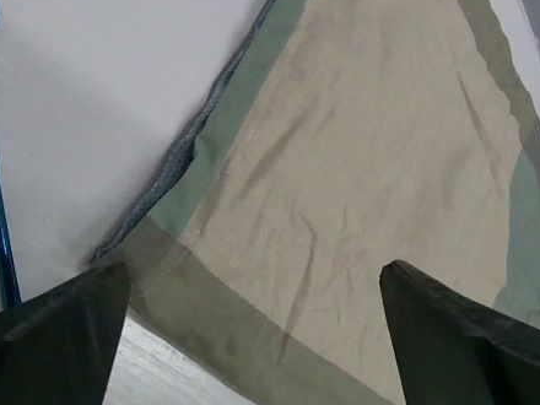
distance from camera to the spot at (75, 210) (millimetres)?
about 172 mm
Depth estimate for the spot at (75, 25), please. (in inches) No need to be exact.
about 7 in
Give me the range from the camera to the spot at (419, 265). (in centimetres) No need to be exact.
about 33 cm
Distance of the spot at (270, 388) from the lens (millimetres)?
about 229 mm
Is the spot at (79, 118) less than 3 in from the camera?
no
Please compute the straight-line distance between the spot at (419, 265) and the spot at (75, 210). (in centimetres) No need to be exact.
about 24 cm
